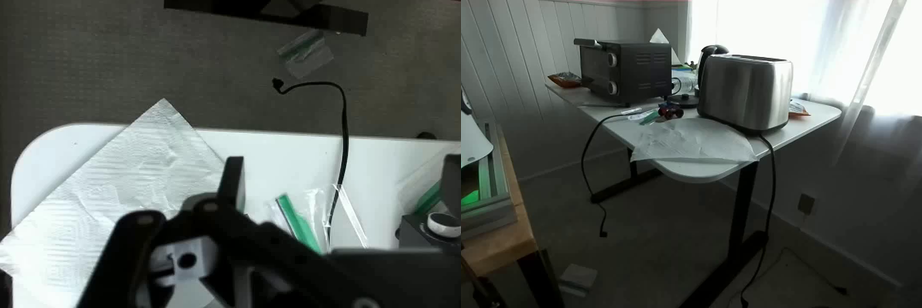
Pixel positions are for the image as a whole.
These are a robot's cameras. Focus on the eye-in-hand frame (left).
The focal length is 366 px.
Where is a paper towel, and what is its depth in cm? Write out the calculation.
Position in the image: (126, 174)
Edges: (13, 287), (199, 135)
Apparent size = sqrt((199 - 13)^2 + (287 - 135)^2) = 240 px
Actual size ≈ 27.6 cm
Depth = focal length * actual size / apparent size = 366 * 27.6 / 240 = 42.1 cm
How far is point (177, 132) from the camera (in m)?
0.458
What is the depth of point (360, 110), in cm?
135.0
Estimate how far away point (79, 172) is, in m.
0.431
